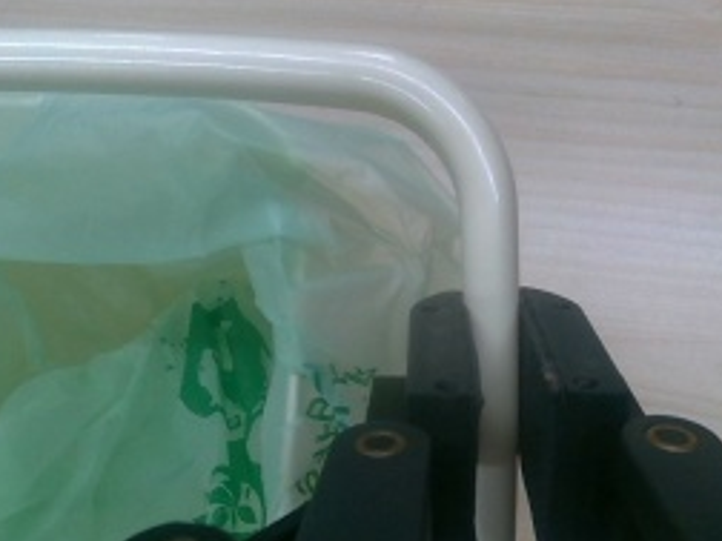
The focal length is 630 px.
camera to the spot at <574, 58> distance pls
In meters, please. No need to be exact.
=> about 0.29 meters
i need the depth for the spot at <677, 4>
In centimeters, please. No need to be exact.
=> about 28 centimeters
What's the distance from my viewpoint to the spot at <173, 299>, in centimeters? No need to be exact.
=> about 26 centimeters
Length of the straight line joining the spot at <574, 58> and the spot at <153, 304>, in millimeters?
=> about 216 millimeters
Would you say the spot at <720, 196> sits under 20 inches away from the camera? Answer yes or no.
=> yes
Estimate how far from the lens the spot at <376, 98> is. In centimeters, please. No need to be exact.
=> about 8 centimeters
